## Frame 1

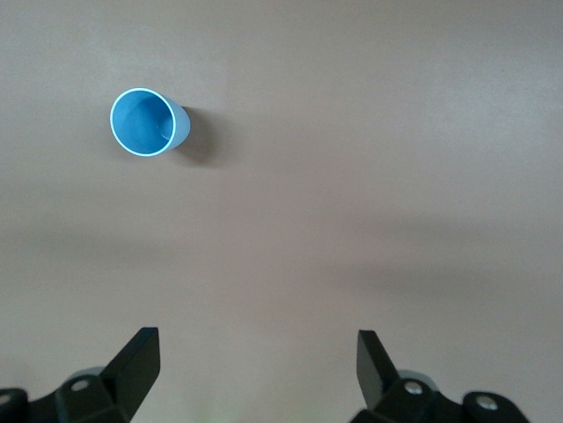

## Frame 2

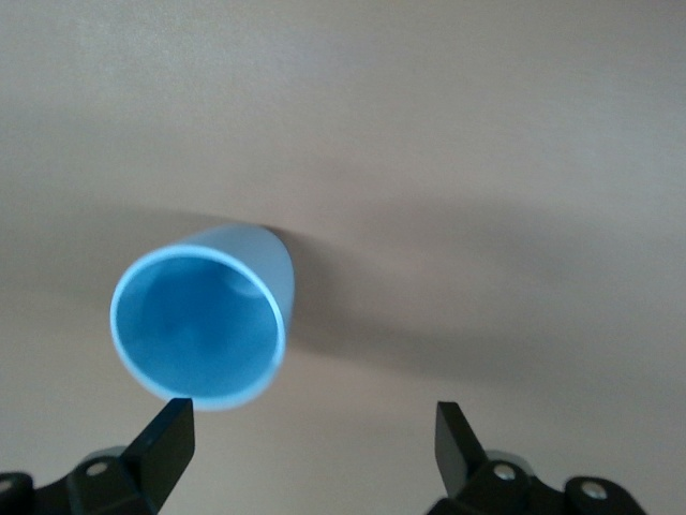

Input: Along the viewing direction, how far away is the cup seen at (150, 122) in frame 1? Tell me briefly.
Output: Maybe 48.3 cm.
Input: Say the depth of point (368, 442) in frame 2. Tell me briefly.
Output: 32.4 cm from the camera.
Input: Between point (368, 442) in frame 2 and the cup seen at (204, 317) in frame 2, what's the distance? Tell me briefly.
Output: approx 16.6 cm
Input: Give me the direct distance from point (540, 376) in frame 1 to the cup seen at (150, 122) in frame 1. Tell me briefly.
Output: Around 74.8 cm.
